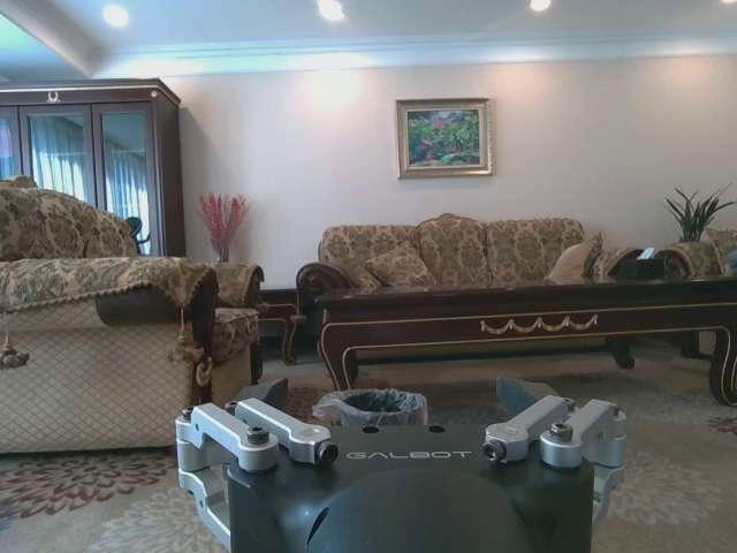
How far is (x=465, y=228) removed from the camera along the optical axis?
11.602 ft

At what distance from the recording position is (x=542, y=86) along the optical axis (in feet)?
12.420

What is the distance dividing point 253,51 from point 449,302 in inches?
121.29

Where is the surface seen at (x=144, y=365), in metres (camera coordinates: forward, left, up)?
(1.462, 0.732, -0.266)

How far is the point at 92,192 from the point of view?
3289 mm

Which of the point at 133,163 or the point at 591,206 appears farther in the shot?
the point at 591,206

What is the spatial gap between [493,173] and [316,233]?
5.119 ft

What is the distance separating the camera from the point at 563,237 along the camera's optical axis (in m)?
3.481

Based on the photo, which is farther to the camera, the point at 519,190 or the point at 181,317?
the point at 519,190

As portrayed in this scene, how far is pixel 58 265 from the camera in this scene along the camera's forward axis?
1391 mm

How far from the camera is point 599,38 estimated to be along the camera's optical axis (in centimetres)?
377.5

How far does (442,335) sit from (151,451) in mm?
1117

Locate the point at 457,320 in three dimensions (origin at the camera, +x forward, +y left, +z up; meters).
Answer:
(1.722, -0.330, -0.142)

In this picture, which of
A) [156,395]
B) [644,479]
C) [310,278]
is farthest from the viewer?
[310,278]

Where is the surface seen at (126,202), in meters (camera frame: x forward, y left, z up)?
(3.359, 1.822, 0.606)

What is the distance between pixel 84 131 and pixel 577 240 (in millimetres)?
3774

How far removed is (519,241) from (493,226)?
232 mm

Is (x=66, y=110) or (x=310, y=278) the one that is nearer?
(x=310, y=278)

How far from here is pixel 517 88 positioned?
3.781 meters

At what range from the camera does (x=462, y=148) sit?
12.369 ft

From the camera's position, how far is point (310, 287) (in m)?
2.869

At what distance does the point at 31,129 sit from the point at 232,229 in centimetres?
158.4

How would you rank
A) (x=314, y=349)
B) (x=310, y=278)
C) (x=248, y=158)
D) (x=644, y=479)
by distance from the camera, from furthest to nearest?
(x=248, y=158) → (x=314, y=349) → (x=310, y=278) → (x=644, y=479)
